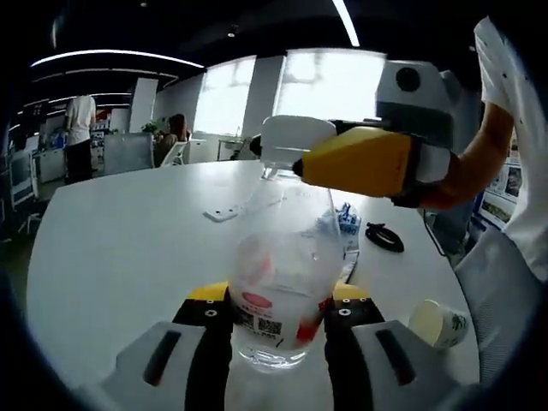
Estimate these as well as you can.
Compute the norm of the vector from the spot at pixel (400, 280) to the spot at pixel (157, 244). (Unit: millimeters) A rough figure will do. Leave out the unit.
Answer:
434
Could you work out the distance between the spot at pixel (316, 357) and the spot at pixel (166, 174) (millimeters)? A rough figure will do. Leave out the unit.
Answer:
776
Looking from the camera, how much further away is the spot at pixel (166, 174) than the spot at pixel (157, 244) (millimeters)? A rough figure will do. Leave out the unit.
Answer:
397
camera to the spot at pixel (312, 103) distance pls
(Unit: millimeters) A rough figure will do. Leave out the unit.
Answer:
2465
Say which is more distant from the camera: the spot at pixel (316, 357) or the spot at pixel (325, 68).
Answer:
spot at pixel (325, 68)
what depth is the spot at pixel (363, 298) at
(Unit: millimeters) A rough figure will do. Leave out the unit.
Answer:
81
